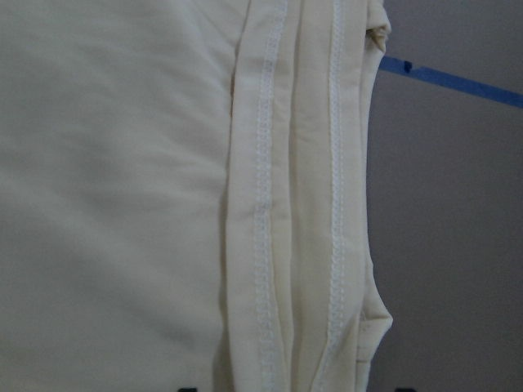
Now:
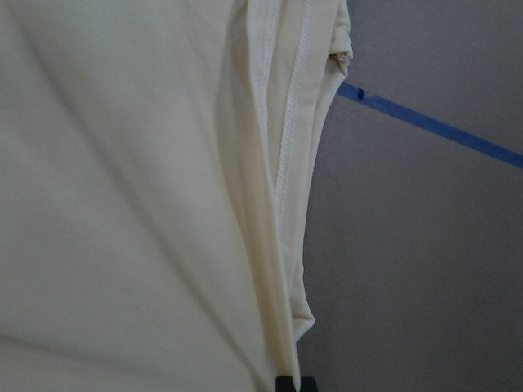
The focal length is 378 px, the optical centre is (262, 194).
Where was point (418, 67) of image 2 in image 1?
[459, 31]
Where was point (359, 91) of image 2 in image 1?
[406, 64]
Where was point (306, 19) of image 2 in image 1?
out of view
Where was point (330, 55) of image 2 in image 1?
[367, 30]
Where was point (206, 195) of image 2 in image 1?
[270, 195]
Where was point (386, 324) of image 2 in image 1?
[473, 307]
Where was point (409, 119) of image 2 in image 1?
[459, 87]
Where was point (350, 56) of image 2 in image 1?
[389, 30]
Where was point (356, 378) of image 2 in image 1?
[452, 368]
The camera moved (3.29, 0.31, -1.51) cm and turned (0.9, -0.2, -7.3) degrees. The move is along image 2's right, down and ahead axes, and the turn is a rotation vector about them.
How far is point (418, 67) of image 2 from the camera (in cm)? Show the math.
In image 1: (459, 31)
Lens distortion: small
Without the rotation = (459, 31) rotated by (-0.9, 0.2, 7.3) degrees = (478, 64)
Disparity in x = 478 - 418 = 60 px
Pixels from centre = 478 - 262 = 216 px
Depth = (focal length * move right - pixels from centre * move ahead) / disparity = (378 * 3.29 - 216 * (-1.51)) / 60 = (1243.62 - (-326.16)) / 60 = 1569.78 / 60 = 26.2 cm
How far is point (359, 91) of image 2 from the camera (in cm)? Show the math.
In image 1: (406, 64)
Lens distortion: small
Without the rotation = (406, 64) rotated by (-0.9, 0.2, 7.3) degrees = (422, 90)
Disparity in x = 422 - 359 = 63 px
Pixels from centre = 422 - 262 = 160 px
Depth = (focal length * move right - pixels from centre * move ahead) / disparity = (378 * 3.29 - 160 * (-1.51)) / 63 = (1243.62 - (-241.6)) / 63 = 1485.22 / 63 = 23.6 cm
